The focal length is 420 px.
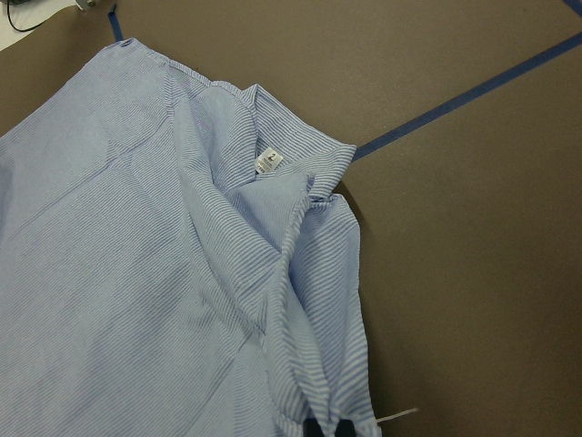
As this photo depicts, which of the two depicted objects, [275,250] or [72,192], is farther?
[72,192]

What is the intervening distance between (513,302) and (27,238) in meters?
0.44

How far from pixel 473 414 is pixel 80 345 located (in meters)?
0.31

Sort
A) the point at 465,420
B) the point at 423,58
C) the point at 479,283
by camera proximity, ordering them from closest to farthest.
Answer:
the point at 465,420 < the point at 479,283 < the point at 423,58

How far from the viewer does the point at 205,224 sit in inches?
13.21

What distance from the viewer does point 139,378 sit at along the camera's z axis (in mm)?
327

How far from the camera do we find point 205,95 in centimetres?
43.2

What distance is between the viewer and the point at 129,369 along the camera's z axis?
0.33 meters

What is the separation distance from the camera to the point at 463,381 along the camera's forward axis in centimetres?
27.3

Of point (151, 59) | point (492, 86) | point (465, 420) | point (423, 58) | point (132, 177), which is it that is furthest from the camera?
point (151, 59)

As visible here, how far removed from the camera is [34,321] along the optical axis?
378 mm

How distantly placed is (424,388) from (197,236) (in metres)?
0.21

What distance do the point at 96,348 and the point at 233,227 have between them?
15.7 centimetres

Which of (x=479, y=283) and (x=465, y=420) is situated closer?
(x=465, y=420)

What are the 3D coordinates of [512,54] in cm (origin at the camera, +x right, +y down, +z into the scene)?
(18.6, -13.8, 35.5)

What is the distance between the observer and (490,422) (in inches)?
10.25

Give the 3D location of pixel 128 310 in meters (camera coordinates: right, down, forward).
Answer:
(-0.137, 0.079, 0.352)

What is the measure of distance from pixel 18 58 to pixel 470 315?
0.61 metres

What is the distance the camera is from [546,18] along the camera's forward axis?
1.177 feet

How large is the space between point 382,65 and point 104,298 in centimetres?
32.4

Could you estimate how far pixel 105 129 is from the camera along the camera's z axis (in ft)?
1.49

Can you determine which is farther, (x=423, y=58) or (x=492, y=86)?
(x=423, y=58)

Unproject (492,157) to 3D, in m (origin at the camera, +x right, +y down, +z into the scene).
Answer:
(0.155, -0.046, 0.325)
